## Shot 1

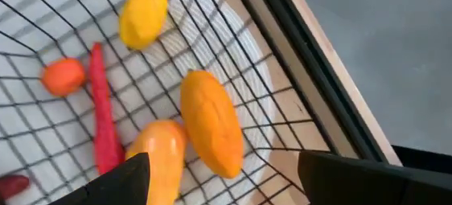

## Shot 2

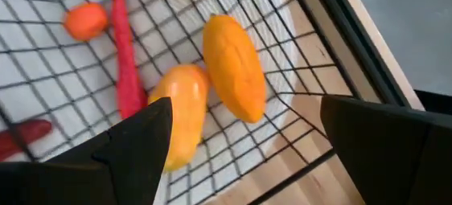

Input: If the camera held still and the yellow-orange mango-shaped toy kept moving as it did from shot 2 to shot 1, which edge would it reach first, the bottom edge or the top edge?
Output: the bottom edge
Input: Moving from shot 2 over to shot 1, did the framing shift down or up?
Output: up
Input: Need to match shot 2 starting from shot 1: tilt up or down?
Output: down
